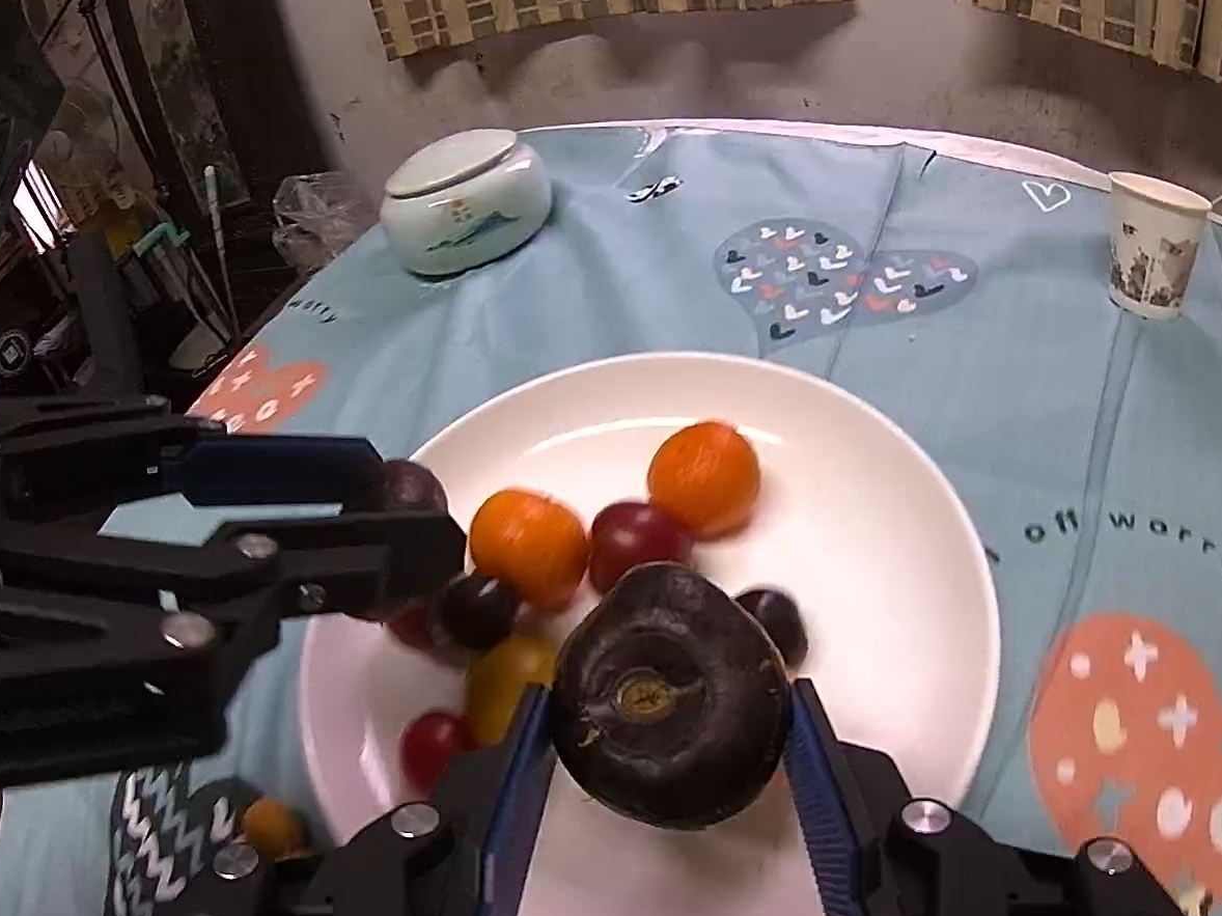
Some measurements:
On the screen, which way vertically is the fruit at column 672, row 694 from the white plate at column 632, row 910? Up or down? up
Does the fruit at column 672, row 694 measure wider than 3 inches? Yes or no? No
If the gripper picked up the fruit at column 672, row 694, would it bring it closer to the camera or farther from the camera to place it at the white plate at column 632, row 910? farther
